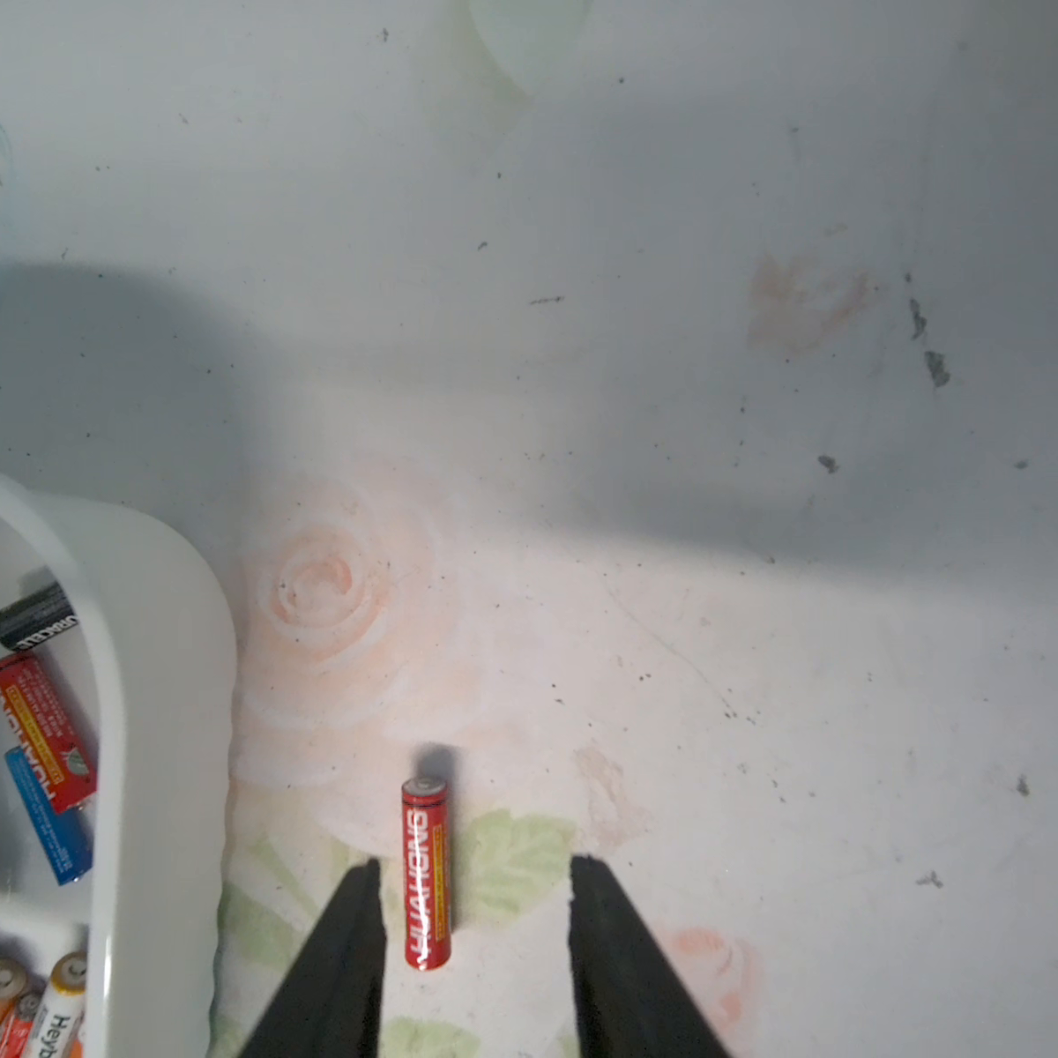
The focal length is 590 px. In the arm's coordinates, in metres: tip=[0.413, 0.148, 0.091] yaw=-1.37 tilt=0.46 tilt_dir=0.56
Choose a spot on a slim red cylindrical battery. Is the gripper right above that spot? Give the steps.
Slim red cylindrical battery: pixel (427, 791)
Going straight down, the gripper lands at: (504, 717)
Offset right in the picture ~ -0.021 m
Offset up in the picture ~ -0.018 m
Picture right, in the arm's axes = (cos(yaw), sin(yaw)) = (cos(-1.37), sin(-1.37)) = (0.199, -0.980)
Picture up, in the arm's axes = (-sin(yaw), cos(yaw)) = (0.980, 0.199)
Move = offset right * picture right + offset up * picture up = -0.021 * (0.199, -0.980) + (-0.018) * (0.980, 0.199) = (-0.022, 0.017) m
Goal = tip + move = (0.413, 0.148) + (-0.022, 0.017) = (0.391, 0.165) m
Distance to move = sqrt((-0.022)**2 + 0.017**2) = 0.028 m
Lined up (within 0.02 m)? 0.028 >= 0.02, so no
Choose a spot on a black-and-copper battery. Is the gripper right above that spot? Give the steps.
Black-and-copper battery: pixel (3, 979)
Going straight down, the gripper lands at: (504, 717)
Offset right in the picture ~ -0.166 m
Offset up in the picture ~ -0.091 m
Picture right, in the arm's axes = (cos(yaw), sin(yaw)) = (cos(-1.37), sin(-1.37)) = (0.199, -0.980)
Picture up, in the arm's axes = (-sin(yaw), cos(yaw)) = (0.980, 0.199)
Move = offset right * picture right + offset up * picture up = -0.166 * (0.199, -0.980) + (-0.091) * (0.980, 0.199) = (-0.122, 0.145) m
Goal = tip + move = (0.413, 0.148) + (-0.122, 0.145) = (0.291, 0.293) m
Distance to move = sqrt((-0.122)**2 + 0.145**2) = 0.189 m
Lined up (within 0.02 m)? 0.189 >= 0.02, so no
